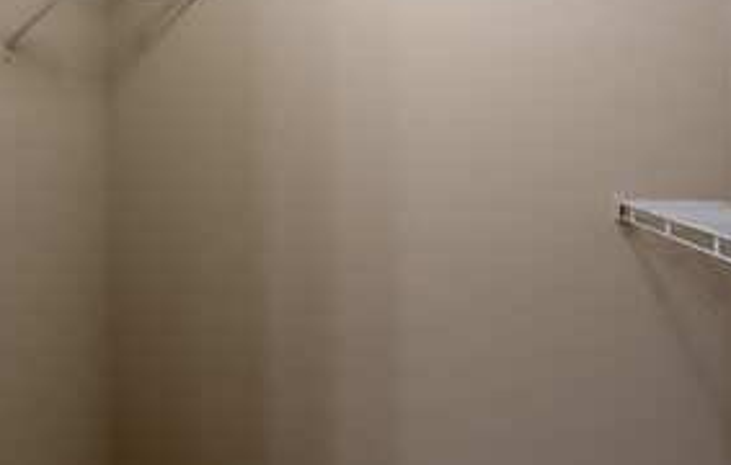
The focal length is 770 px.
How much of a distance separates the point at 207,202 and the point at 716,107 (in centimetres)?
147

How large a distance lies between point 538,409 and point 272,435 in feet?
2.50

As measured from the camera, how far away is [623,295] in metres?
2.20

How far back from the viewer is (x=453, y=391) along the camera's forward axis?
227cm

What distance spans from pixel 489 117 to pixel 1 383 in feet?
4.46

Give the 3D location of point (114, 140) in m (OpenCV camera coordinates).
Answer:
(-0.72, -0.27, 2.24)

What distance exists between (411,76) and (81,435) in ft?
4.27

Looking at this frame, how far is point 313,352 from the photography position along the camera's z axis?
2.28 metres

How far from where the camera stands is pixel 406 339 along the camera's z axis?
7.42 feet

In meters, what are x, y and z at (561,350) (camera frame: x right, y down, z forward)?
(0.56, 0.32, 2.23)

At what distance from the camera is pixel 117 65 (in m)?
2.22

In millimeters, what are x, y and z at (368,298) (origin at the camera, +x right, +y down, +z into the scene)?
(12, 178, 2253)

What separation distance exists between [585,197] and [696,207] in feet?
1.00

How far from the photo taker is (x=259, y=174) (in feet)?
7.30

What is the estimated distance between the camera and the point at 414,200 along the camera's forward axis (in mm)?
2202

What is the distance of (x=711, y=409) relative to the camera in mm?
2233

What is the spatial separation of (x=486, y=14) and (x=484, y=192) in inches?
19.9

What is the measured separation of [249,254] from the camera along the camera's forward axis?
2.26 meters
